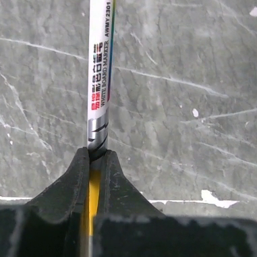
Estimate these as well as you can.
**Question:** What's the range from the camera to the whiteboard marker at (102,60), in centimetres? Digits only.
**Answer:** 12.5

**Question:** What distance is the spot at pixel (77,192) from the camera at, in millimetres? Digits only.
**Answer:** 92

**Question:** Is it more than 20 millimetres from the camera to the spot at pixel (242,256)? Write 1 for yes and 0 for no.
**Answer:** 1

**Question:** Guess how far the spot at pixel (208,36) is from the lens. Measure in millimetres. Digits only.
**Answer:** 285

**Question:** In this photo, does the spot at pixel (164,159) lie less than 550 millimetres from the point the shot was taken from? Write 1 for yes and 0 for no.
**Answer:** 1

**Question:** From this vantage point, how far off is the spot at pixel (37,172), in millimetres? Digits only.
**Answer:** 345

